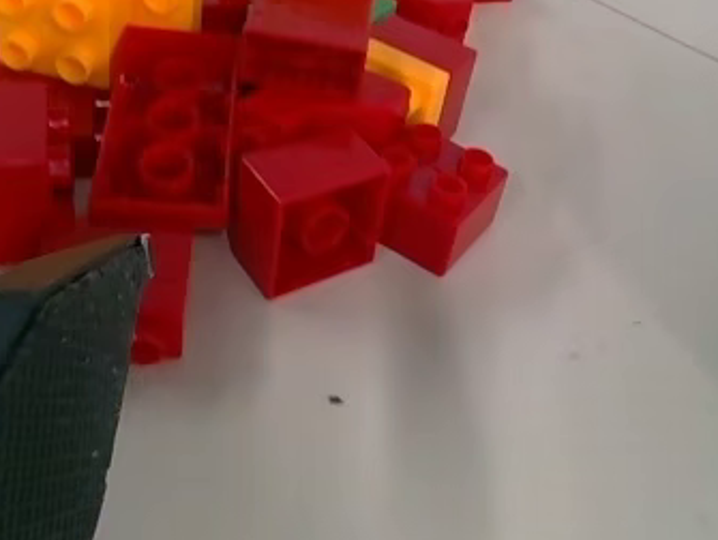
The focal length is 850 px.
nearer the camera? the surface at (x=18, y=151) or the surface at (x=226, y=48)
surface at (x=18, y=151)
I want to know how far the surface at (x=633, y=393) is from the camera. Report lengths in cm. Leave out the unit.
20.9
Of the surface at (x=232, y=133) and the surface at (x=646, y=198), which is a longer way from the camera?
surface at (x=646, y=198)
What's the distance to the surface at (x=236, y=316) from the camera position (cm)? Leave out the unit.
21.2
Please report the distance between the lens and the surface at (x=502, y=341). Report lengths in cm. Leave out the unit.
21.6
